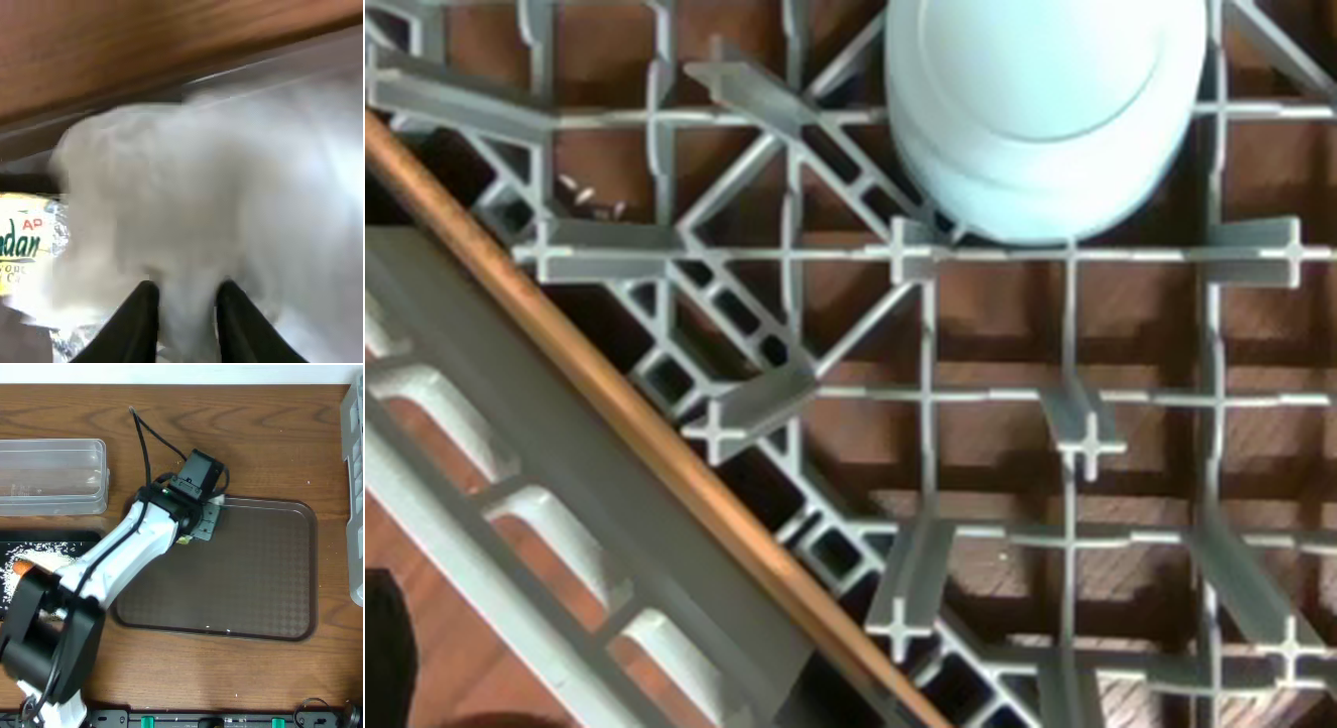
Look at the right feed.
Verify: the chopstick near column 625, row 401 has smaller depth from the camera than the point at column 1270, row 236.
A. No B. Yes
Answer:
A.
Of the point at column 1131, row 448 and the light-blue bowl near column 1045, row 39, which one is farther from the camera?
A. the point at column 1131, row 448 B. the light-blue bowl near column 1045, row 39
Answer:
A.
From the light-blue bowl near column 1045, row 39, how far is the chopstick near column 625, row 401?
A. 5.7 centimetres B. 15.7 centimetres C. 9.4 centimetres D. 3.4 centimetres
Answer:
B.
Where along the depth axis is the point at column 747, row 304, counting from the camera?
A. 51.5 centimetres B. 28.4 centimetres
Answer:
B.
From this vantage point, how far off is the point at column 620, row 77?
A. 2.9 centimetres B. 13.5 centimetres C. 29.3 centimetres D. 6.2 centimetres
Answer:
C.
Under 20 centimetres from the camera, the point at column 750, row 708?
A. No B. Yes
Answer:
A.
